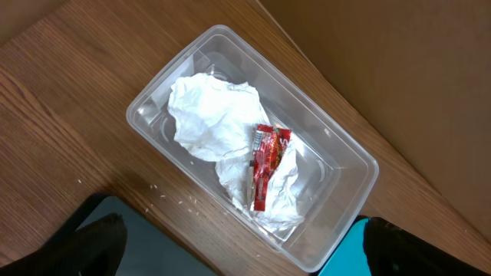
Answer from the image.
| sideways offset of the red wrapper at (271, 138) from fingertips | 4.1 centimetres to the right. |
| lens-to-red wrapper distance | 40.1 centimetres. |
